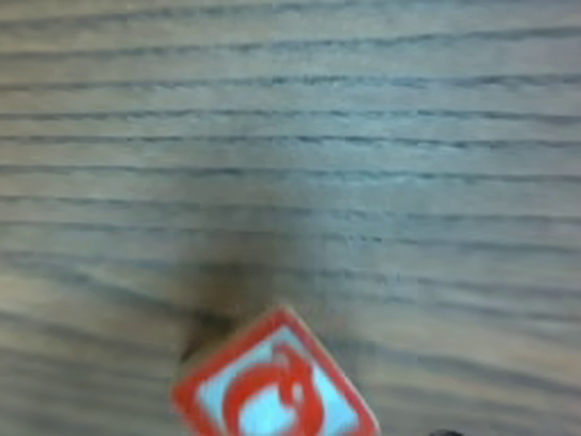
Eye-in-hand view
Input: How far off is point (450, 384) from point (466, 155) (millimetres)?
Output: Roughly 52 mm.
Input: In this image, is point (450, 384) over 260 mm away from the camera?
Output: No.
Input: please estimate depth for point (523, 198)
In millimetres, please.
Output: Roughly 179 mm.
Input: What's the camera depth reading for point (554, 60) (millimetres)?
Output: Roughly 181 mm.
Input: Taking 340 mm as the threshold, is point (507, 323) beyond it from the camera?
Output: No.
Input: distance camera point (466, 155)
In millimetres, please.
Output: Roughly 179 mm.
